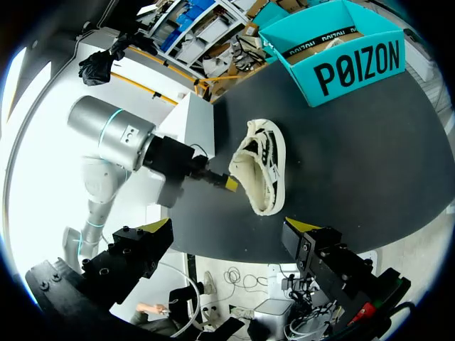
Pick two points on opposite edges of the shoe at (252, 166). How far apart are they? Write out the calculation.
Actual size: about 13.7 cm
Edges: (229, 166), (284, 167)
Apparent size = sqrt((284 - 229)^2 + (167 - 166)^2) = 55 px
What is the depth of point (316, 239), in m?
0.064
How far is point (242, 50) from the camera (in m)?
1.326
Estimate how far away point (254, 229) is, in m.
0.377
